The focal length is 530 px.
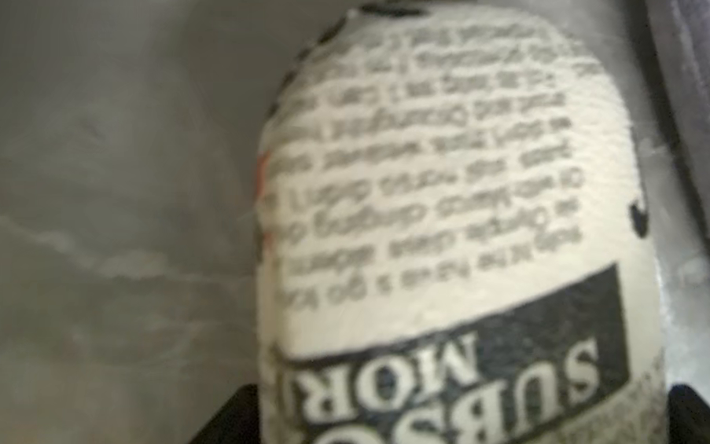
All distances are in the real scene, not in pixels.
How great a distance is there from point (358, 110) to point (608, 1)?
0.215ft

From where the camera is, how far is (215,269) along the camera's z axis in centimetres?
10.8

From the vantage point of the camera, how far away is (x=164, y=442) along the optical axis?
11.4 cm

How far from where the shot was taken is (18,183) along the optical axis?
0.105 meters

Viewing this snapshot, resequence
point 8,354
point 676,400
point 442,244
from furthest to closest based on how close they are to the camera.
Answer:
1. point 8,354
2. point 676,400
3. point 442,244

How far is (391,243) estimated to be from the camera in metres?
0.062

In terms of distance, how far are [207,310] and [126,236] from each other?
19mm

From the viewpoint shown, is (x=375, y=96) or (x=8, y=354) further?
(x=8, y=354)

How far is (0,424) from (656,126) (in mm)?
132

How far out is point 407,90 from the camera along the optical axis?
0.210 feet

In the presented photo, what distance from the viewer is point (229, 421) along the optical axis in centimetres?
9.6

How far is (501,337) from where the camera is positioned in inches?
2.47

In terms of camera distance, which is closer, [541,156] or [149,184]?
[541,156]

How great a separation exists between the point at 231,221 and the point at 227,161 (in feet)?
0.034

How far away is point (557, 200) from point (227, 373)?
73 mm

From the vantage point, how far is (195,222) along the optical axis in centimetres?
10.6

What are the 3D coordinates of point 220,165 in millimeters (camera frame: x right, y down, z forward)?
(-24, -11, 104)

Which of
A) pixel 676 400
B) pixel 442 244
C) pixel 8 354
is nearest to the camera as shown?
pixel 442 244

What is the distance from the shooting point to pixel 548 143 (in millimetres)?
64

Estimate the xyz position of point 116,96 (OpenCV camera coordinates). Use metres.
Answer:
(-0.041, -0.022, 0.102)

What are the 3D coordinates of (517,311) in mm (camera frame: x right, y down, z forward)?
(20, 10, 63)

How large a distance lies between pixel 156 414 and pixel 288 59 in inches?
2.58
